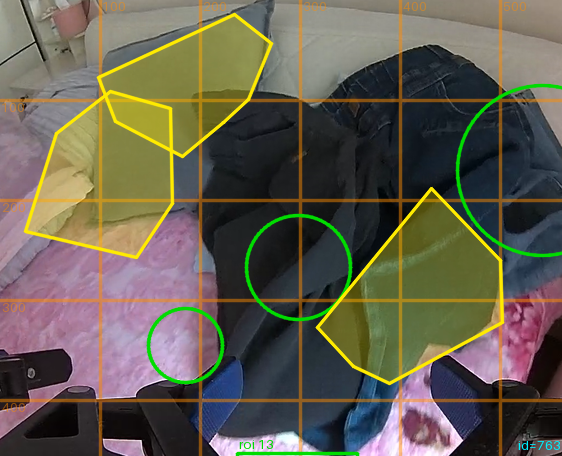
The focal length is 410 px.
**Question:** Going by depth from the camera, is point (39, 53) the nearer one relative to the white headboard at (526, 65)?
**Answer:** no

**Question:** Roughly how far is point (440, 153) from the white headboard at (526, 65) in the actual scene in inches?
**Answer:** ~9.1 inches

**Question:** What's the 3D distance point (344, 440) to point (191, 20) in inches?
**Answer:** ~39.8 inches

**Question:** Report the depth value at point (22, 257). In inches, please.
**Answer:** ~31.8 inches

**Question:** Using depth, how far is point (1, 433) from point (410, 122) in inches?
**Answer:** ~32.8 inches

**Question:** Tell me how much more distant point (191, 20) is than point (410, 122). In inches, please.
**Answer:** ~18.3 inches

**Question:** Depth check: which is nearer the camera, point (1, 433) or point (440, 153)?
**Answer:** point (440, 153)

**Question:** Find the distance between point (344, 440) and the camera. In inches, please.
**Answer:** ~15.0 inches

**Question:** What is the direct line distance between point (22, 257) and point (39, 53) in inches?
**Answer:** ~68.6 inches

